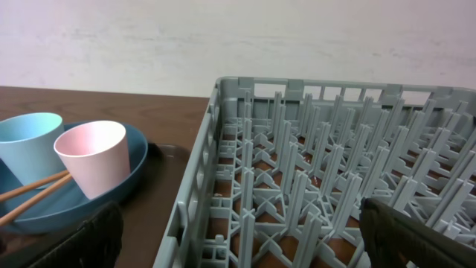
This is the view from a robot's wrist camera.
[request] distance gripper fingertips→the pink cup located at (101, 152)? Report lengths in meters.
[reply] 0.217 m
[request] Determine the axial distance between the fingertips and the blue plate located at (67, 201). Report lengths in meters.
[reply] 0.169 m
[request] L/R offset to the blue plate located at (67, 201) from the tips? Report lengths in meters.
[reply] 0.217 m to the left
